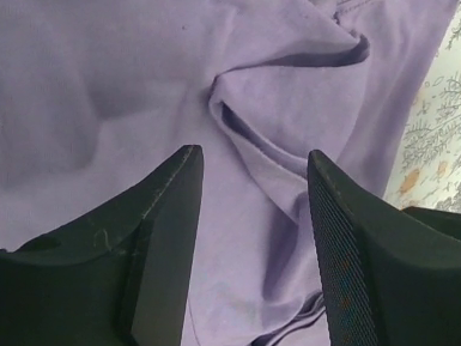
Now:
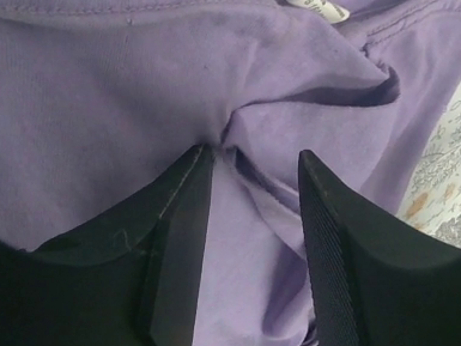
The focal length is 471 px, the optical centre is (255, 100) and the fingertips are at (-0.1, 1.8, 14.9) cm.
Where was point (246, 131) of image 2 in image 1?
[231, 94]
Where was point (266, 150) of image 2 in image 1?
[251, 112]
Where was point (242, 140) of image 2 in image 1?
[228, 99]
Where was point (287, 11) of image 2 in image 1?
out of view
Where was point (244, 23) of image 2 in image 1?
out of view
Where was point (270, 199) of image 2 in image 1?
[256, 153]
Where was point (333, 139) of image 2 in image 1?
[310, 100]
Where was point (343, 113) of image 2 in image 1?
[316, 74]
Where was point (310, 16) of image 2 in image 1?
out of view
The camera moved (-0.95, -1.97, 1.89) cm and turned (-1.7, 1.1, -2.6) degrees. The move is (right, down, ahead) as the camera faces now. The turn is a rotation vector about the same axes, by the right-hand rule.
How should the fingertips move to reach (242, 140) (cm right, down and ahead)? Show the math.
Same point in image 1: (228, 99)
Lens distortion: small
With the camera's turn undone = (228, 99) rotated by (1.7, -1.1, 2.6) degrees = (219, 84)
Disparity in y = 84 - 140 = -56 px
Pixels from centre = 84 - 100 = -16 px
Depth = (focal length * move down - pixels from centre * move ahead) / disparity = (471 * (-1.97) - (-16) * 1.89) / (-56) = (-927.87 - (-30.24)) / (-56) = -897.63 / (-56) = 16.0 cm
Right of the camera = (x - centre x) * depth / focal length = (242 - 255) * 16.0 / 471 = -0.4 cm
Down from the camera = (y - centre y) * depth / focal length = (140 - 100) * 16.0 / 471 = 1.4 cm
Offset = (right, down, depth) - fingertips = (-0.4, 1.4, 16.0) - (-0.1, 1.8, 14.9) = (-0.3, -0.4, 1.1) cm
Is that point where the fingertips would close? maybe
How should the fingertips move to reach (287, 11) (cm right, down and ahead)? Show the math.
Same point in image 1: out of view, so can't triangulate
Estimated depth ~ 14.0 cm
Right of the camera = (x - centre x) * depth / focal length = (287 - 255) * 14.0 / 471 = 1.0 cm
Down from the camera = (y - centre y) * depth / focal length = (11 - 100) * 14.0 / 471 = -2.6 cm
Offset = (right, down, depth) - fingertips = (1.0, -2.6, 14.0) - (-0.1, 1.8, 14.9) = (1.1, -4.4, -0.9) cm
Is that point where the fingertips would close? no
